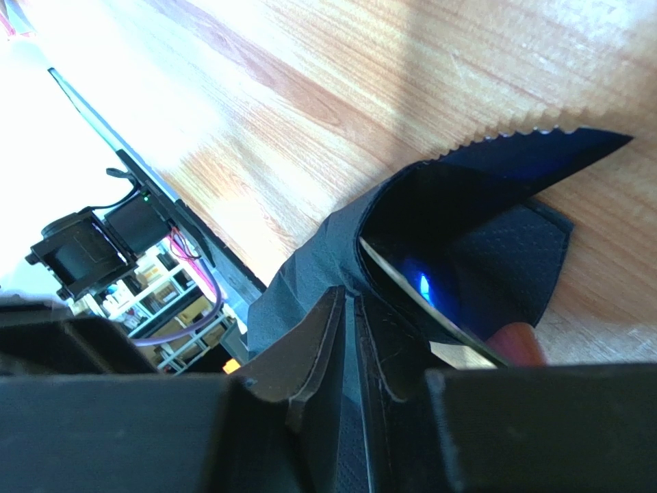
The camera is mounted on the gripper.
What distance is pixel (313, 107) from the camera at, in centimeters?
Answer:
11.6
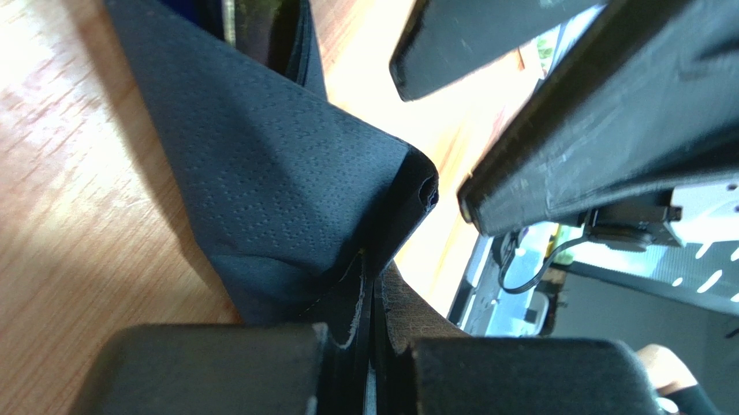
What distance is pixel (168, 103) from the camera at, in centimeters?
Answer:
6.6
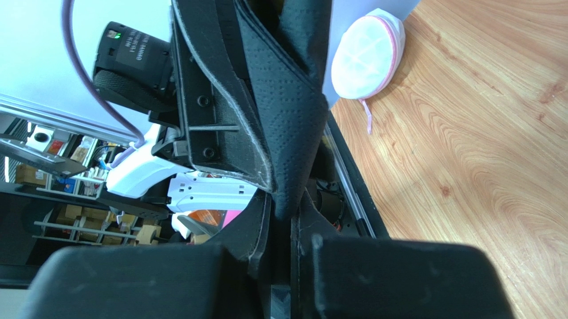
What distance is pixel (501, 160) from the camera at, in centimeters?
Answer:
36.2
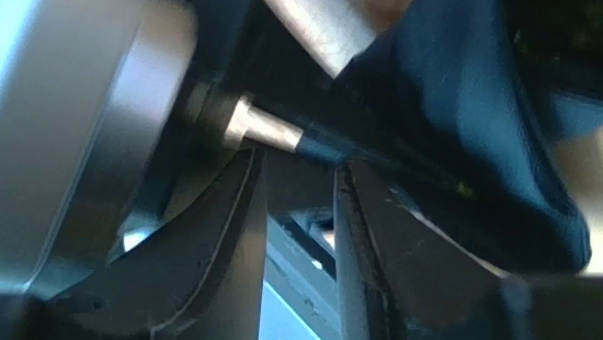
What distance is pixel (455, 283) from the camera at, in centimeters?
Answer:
8.2
